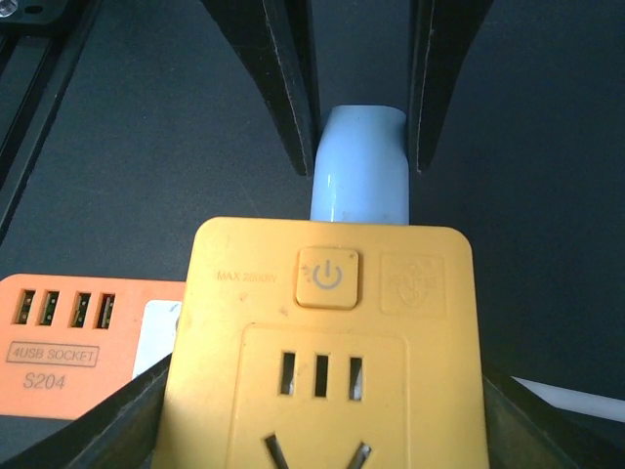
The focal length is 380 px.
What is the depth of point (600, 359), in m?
0.151
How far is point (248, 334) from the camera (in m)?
0.075
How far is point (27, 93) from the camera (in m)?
0.214
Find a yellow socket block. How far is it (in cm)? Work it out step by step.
Pixel: (326, 352)
Edges: (176, 342), (478, 346)
Size in pixels = √((478 − 176)² + (346 − 342)²) = 302 px
Physical size ≈ 5.8 cm
Distance from the camera = focal length × physical size / size in pixels = 380 × 5.8 / 302 = 7.3 cm
